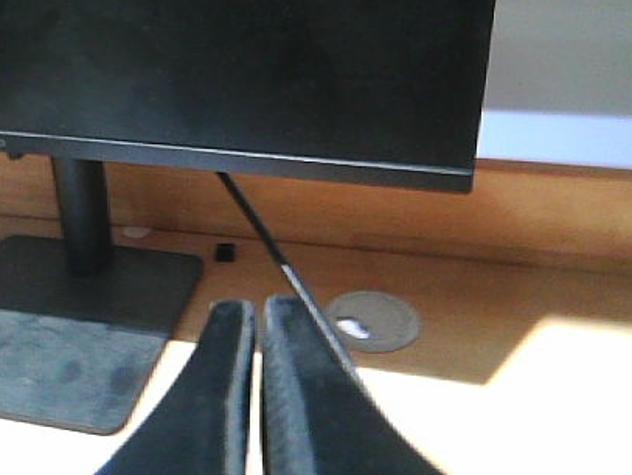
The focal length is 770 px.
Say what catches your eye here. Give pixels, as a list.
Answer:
- black cable (270, 244)

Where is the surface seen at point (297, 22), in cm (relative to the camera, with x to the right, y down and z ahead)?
(-0.9, -10.5, 36.8)

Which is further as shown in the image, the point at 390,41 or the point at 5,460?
the point at 5,460

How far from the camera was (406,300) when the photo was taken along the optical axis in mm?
589

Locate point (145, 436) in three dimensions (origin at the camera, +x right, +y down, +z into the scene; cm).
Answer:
(-1.7, 2.0, 7.8)

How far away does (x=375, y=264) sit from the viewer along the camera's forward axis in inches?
24.59

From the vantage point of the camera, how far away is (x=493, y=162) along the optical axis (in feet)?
1.963

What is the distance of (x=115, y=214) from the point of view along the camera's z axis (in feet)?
2.168

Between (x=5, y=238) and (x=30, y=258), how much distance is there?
0.043 m

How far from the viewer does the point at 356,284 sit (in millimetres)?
603

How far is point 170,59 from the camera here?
15.23 inches

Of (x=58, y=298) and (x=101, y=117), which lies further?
(x=58, y=298)

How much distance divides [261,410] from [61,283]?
513 millimetres

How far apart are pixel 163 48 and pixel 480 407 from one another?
0.964 feet

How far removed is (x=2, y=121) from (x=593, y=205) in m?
0.426

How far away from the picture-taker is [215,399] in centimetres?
8.7

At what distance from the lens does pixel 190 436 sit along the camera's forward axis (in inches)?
3.09

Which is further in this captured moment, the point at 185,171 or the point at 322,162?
the point at 185,171
